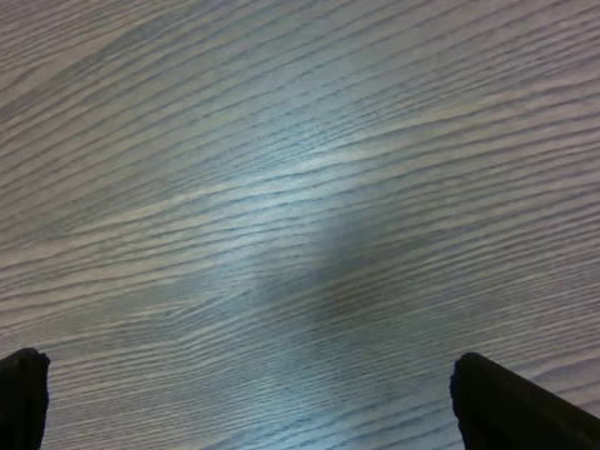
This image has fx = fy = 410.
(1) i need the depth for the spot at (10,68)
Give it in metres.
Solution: 0.267 metres.
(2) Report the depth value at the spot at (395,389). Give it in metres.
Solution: 0.263 metres.
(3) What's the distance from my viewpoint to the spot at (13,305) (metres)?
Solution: 0.271 metres.
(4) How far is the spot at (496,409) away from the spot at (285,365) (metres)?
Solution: 0.196 metres.
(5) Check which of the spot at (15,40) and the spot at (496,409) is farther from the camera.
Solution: The spot at (15,40).
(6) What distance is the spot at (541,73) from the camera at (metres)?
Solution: 0.255 metres.
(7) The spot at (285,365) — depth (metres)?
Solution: 0.265 metres.
